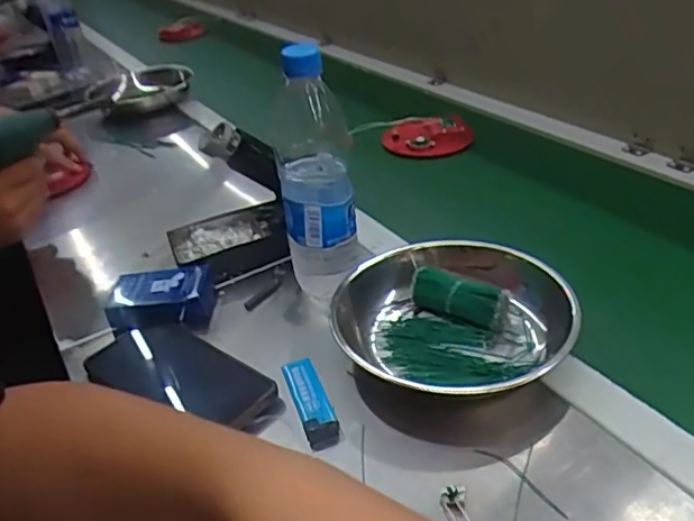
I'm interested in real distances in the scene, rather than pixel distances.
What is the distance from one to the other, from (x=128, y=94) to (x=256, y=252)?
2.455 ft

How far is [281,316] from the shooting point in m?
0.604

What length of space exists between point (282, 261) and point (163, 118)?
1.906 feet

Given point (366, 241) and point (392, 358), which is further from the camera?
point (366, 241)

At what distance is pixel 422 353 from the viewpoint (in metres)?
0.495

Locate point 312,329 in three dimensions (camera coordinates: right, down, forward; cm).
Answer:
(-3.3, 6.7, 60.7)

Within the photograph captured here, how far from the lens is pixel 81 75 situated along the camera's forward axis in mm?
1581

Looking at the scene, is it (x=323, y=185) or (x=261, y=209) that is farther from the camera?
(x=261, y=209)

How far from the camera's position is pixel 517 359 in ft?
1.599

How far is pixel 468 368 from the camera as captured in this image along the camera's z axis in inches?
18.46

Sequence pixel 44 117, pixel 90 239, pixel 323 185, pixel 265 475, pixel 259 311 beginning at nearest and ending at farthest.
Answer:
1. pixel 265 475
2. pixel 323 185
3. pixel 259 311
4. pixel 44 117
5. pixel 90 239

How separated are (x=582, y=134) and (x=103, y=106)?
645 mm

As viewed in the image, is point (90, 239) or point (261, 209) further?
point (90, 239)

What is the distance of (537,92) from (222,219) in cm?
81.1

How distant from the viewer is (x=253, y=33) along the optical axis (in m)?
1.796

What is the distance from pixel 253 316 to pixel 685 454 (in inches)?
14.50

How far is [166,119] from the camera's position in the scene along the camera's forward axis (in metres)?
1.091

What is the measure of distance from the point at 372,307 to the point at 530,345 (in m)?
0.136

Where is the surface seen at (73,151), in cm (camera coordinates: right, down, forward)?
(-40.8, -16.3, 94.0)

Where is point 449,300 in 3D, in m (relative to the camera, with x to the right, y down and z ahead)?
(0.086, 0.033, 0.524)

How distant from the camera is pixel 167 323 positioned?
1.884 feet

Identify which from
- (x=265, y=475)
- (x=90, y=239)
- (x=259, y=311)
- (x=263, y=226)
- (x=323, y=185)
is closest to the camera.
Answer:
(x=265, y=475)

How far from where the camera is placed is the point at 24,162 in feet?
2.295
